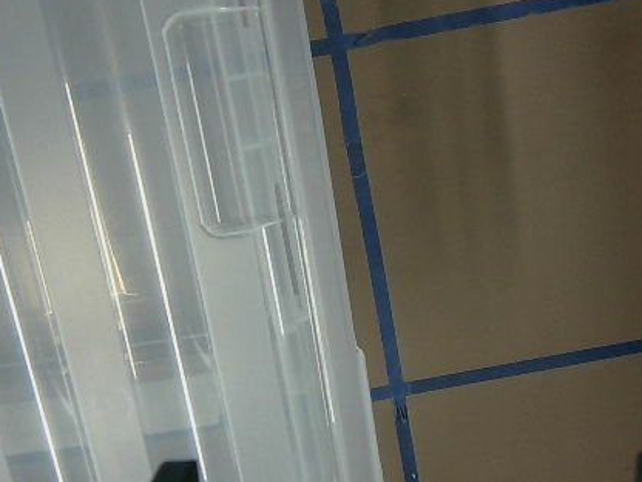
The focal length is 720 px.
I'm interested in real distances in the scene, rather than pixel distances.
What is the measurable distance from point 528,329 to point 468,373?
2.04 inches

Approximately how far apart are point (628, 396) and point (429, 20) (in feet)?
0.979

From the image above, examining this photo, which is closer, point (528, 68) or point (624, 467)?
point (528, 68)

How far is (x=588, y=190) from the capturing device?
46.5 centimetres

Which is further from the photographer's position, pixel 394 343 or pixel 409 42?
pixel 394 343

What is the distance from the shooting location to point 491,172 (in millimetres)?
463

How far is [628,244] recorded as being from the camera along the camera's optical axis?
1.558 feet

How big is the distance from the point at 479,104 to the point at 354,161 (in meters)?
0.088

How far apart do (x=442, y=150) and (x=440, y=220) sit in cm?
4.6

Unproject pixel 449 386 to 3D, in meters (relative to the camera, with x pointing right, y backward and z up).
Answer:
(0.091, -0.505, -0.103)

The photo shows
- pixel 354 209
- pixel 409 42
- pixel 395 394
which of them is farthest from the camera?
pixel 395 394

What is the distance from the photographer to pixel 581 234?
47.3cm

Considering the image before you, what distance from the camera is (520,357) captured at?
0.499 m

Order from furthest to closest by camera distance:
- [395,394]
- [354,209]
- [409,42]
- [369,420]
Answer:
1. [395,394]
2. [354,209]
3. [409,42]
4. [369,420]

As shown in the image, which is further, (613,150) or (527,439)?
(527,439)

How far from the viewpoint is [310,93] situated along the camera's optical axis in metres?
0.286

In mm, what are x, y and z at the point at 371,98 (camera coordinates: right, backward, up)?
(32, -450, 90)

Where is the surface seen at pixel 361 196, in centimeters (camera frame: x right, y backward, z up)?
(2.7, -46.8, 2.9)

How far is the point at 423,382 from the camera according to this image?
504mm

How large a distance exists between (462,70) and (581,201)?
11.9 cm

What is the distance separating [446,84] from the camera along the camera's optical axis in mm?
447

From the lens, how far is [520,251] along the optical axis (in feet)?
1.565

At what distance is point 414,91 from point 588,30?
0.115 metres
